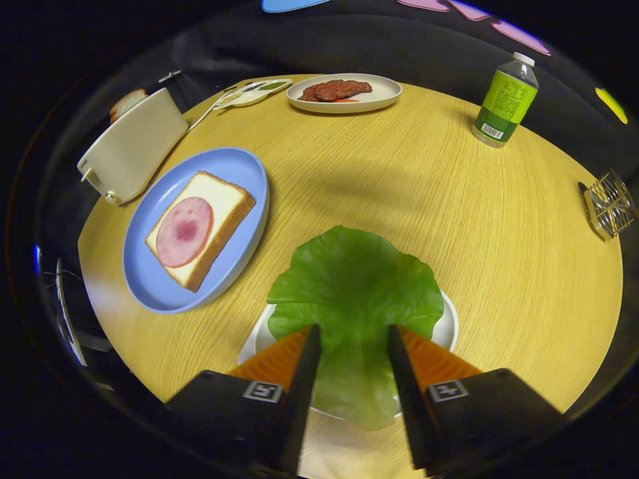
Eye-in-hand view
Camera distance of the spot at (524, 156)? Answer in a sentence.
It's roughly 188 millimetres from the lens.
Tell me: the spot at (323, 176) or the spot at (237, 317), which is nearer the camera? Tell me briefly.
Looks like the spot at (237, 317).
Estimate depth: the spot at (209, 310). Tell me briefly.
Estimated at 180 millimetres.
